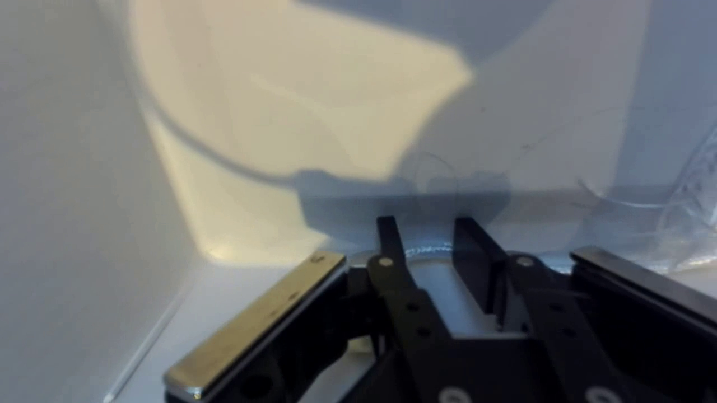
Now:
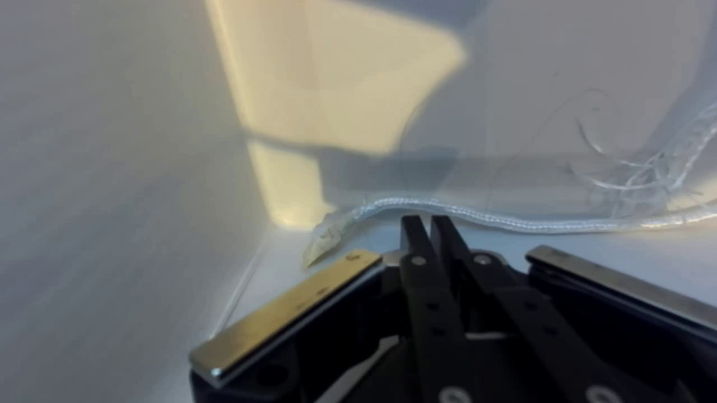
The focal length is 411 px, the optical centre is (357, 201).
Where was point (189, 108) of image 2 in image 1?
[82, 142]
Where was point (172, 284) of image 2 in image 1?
[55, 339]
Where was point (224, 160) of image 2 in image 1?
[132, 195]
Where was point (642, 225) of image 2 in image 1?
hidden
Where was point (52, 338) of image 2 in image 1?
out of view
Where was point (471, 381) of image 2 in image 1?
on the gripper
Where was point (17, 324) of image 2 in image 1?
out of view
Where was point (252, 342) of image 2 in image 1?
on the gripper
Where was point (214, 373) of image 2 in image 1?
on the gripper
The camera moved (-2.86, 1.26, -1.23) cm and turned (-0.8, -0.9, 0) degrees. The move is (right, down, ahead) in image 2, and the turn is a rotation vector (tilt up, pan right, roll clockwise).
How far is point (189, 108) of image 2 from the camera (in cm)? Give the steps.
Same point in image 1: (82, 142)
Lens distortion: small
Corrected for the turn = (82, 142) rotated by (0.8, 0.9, 0) degrees = (91, 137)
Shift in x = 91 − 189 = -98 px
Pixels from centre = 91 − 357 = -266 px
Depth = (focal length × move right − pixels from centre × move ahead) / shift = (411 × (-2.86) − (-266) × (-1.23)) / (-98) = (-1175.46 − 327.18) / (-98) = -1502.64 / (-98) = 15.3 cm
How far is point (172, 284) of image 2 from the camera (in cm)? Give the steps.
Same point in image 1: (55, 339)
Lens distortion: small
Corrected for the turn = (55, 339) rotated by (0.8, 0.9, 0) degrees = (66, 331)
Shift in x = 66 − 172 = -106 px
Pixels from centre = 66 − 357 = -291 px
Depth = (focal length × move right − pixels from centre × move ahead) / shift = (411 × (-2.86) − (-291) × (-1.23)) / (-106) = (-1175.46 − 357.93) / (-106) = -1533.39 / (-106) = 14.5 cm
